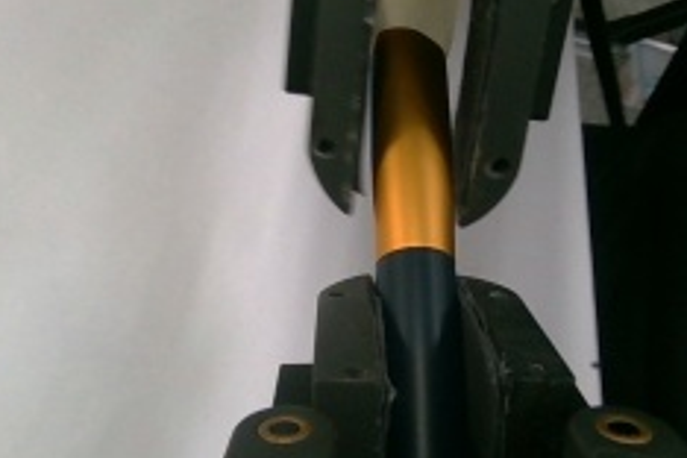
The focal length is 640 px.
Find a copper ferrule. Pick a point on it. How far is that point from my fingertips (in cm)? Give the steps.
Where the fingertips would meet: at (403, 365), depth ≈ 11.4 cm
Copper ferrule: at (406, 77), depth ≈ 10.1 cm
Forward = object depth - fingertip depth = 10.1 - 11.4 = -1.3 cm
Right of the fingertips ≈ -0.1 cm
Down from the fingertips ≈ -4.6 cm
Distance = sqrt(forward^2 + right^2 + down^2) = sqrt((-1.3)^2 + (-0.1)^2 + (-4.6)^2) = 4.8 cm
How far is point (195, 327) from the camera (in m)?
0.18
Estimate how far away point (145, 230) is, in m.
0.18
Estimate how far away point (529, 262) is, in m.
0.21
